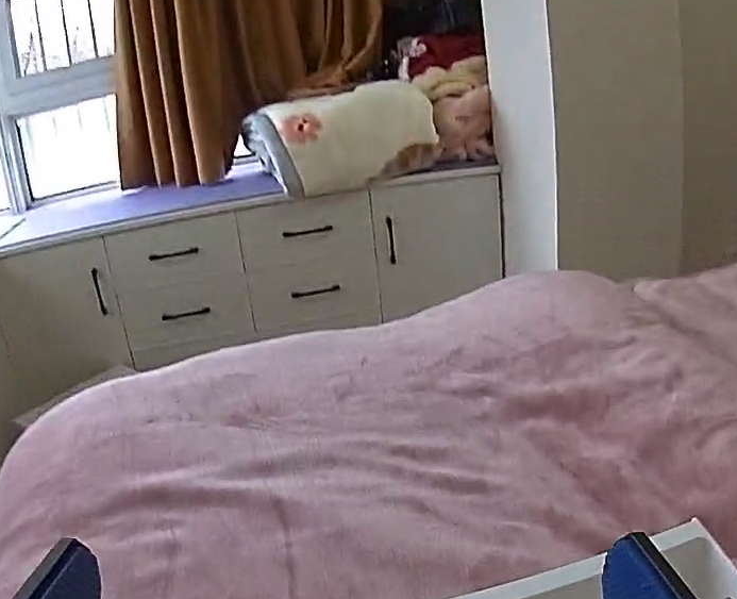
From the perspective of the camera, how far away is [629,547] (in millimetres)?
102

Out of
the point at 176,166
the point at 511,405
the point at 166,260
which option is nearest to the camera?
the point at 511,405

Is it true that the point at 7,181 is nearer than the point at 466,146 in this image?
No

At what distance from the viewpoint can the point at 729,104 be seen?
1603 mm

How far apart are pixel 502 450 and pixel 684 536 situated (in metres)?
0.269

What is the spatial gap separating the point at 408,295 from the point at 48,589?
1764 millimetres

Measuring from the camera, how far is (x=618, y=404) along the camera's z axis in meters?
0.631

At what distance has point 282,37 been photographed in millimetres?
2016

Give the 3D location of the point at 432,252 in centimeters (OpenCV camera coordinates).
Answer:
(17.7, -13.1, 181.6)

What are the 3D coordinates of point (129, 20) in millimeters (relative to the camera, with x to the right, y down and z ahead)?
(-752, -911, 1869)

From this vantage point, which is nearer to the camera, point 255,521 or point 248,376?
point 255,521

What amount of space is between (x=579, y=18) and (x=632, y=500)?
46.25 inches

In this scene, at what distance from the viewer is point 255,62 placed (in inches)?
79.98

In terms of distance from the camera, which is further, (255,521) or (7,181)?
(7,181)

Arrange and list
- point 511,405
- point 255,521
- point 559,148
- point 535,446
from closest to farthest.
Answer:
point 255,521 → point 535,446 → point 511,405 → point 559,148

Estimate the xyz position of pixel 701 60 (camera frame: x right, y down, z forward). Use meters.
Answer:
(0.906, -0.671, 1.541)

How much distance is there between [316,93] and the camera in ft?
6.361

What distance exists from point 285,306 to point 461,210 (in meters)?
0.552

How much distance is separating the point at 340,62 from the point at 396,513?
66.99 inches

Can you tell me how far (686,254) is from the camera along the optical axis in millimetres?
1721

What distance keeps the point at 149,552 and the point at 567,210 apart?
125.3cm

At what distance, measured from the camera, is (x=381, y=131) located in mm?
1658

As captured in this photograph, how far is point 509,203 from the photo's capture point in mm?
1758
